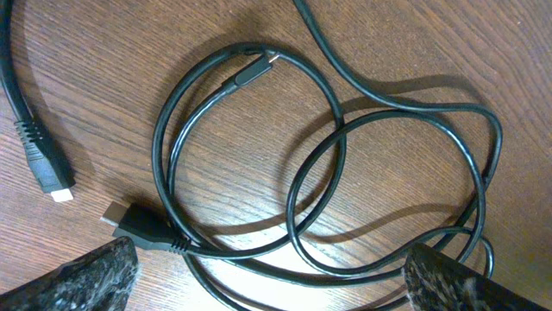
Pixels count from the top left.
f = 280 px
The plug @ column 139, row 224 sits 15.8 cm from the camera.
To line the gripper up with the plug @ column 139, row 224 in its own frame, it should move 7.7 cm to the left and 3.2 cm down.
